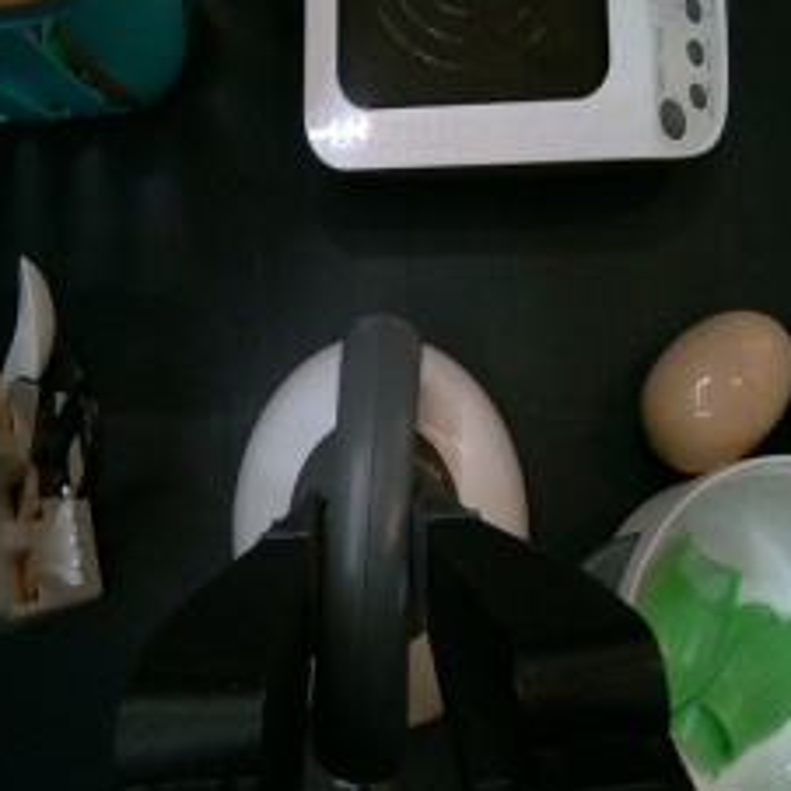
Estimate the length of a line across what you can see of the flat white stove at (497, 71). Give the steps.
Actual span ≈ 17.5 cm
Opposite edges: (306, 71), (726, 71)
Span in pixels = 726 - 306 = 420 px
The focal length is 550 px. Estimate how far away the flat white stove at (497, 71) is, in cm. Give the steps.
Distance = focal length × actual span / span in pixels = 550 × 17.5 / 420 = 22.9 cm
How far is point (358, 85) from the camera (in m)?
0.230
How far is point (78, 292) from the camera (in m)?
0.268
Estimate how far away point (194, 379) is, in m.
0.261
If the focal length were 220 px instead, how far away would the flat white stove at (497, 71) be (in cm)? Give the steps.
Distance = focal length × actual span / span in pixels = 220 × 17.5 / 420 = 9.2 cm
